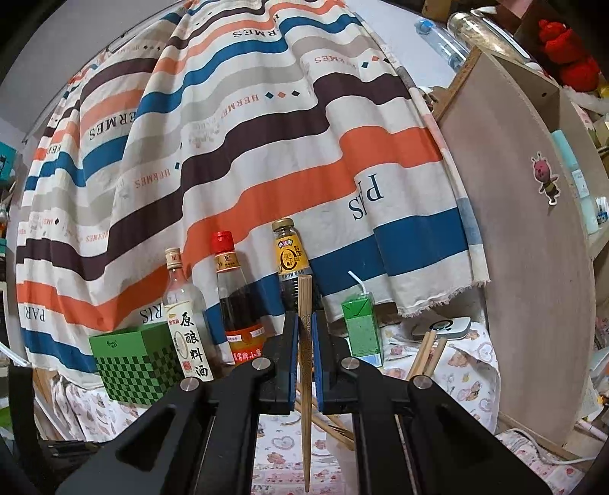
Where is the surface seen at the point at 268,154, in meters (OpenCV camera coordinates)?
(-0.060, -0.172, 0.361)

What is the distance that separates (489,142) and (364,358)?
0.339 m

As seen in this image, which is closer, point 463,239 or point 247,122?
point 463,239

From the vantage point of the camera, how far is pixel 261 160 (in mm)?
360

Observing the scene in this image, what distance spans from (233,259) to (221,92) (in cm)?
35.3

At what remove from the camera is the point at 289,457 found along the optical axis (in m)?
0.280

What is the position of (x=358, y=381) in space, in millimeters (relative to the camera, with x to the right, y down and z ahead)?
(18, 42, 69)

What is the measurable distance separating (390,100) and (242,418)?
434 mm

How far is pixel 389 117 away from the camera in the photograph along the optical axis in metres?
0.312

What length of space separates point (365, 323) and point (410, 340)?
0.104m

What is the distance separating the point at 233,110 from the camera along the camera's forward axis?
0.364 metres

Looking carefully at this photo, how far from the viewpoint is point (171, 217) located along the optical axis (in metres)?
0.434

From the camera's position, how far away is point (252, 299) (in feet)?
1.184

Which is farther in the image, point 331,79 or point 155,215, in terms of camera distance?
point 155,215

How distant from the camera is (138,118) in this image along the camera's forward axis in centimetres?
36.8

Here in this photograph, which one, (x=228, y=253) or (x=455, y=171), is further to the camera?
(x=228, y=253)

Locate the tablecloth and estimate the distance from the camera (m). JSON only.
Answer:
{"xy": [468, 373], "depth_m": 0.276}

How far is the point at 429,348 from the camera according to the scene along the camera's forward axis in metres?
0.230
